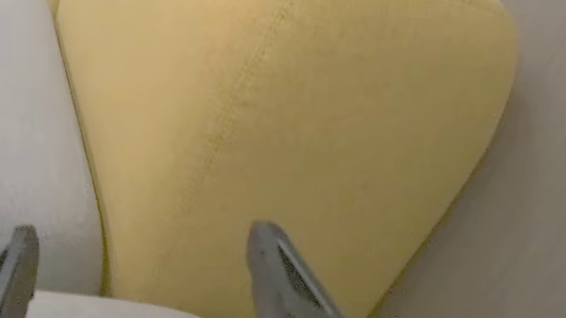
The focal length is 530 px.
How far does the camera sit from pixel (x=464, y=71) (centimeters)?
51 cm
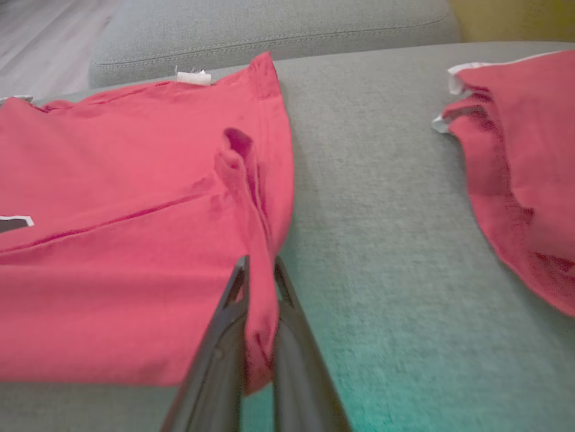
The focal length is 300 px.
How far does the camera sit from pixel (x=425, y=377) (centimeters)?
10 cm
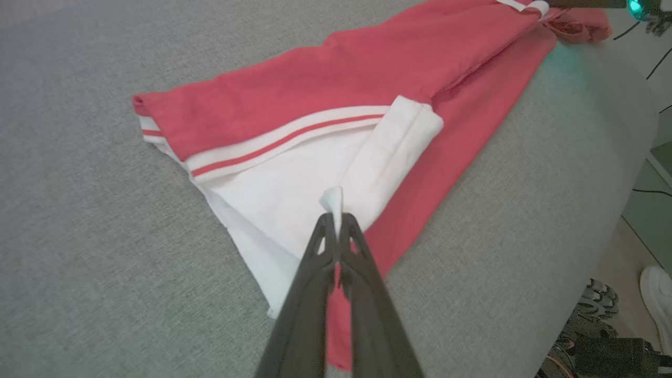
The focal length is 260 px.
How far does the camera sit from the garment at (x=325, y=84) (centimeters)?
20 cm
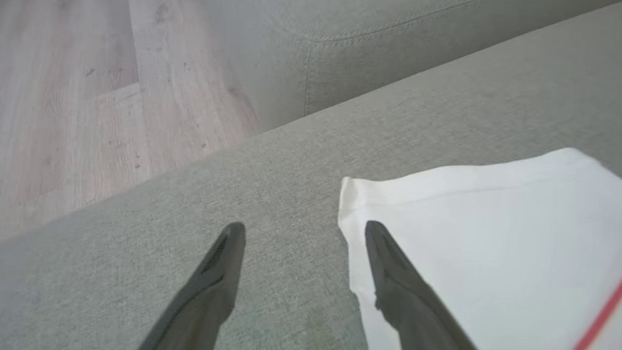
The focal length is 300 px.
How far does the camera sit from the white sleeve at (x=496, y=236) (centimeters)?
14 cm
